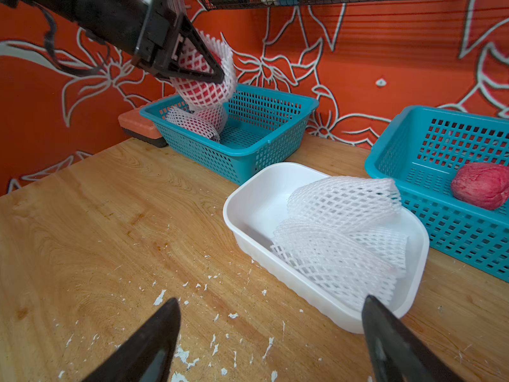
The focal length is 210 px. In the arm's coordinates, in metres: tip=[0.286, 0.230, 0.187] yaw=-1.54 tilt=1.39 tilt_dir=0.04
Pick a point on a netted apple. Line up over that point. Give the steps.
Netted apple: pixel (205, 89)
Where the gripper would land: below the picture
Offset right in the picture ≈ -0.100 m
Offset up in the picture ≈ 0.281 m
Picture right, in the arm's axes = (cos(yaw), sin(yaw)) = (cos(-1.54), sin(-1.54)) = (0.031, -1.000)
Picture up, in the arm's axes = (-sin(yaw), cos(yaw)) = (1.000, 0.031)
Move = offset right · picture right + offset up · picture up = -0.100 · (0.031, -1.000) + 0.281 · (1.000, 0.031) = (0.278, 0.109) m
New position = tip + move = (0.286, 0.230) + (0.278, 0.109) = (0.564, 0.339) m
Distance to move = √(0.278² + 0.109²) = 0.299 m
Lined up before moving (within 0.02 m)? 0.299 ≥ 0.02, so no
